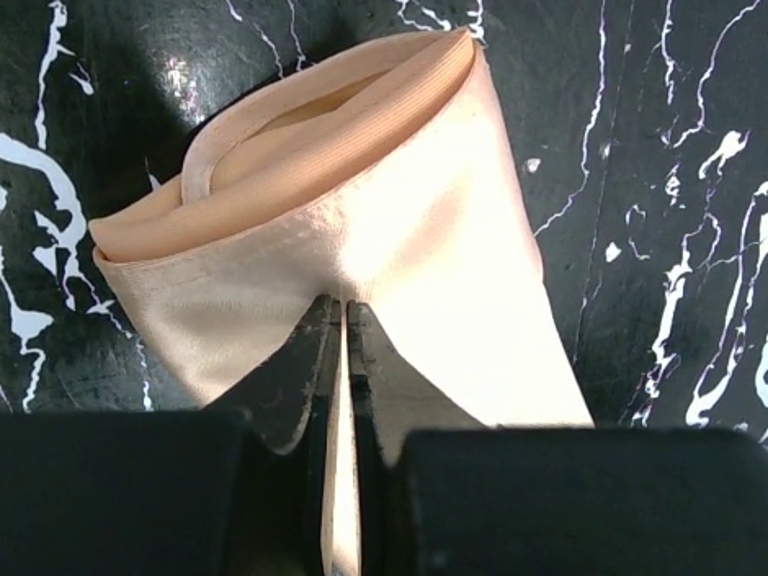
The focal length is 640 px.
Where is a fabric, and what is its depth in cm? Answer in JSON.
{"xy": [358, 179], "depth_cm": 11.7}
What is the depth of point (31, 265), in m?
0.134
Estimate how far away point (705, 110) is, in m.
0.202
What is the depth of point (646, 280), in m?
0.218
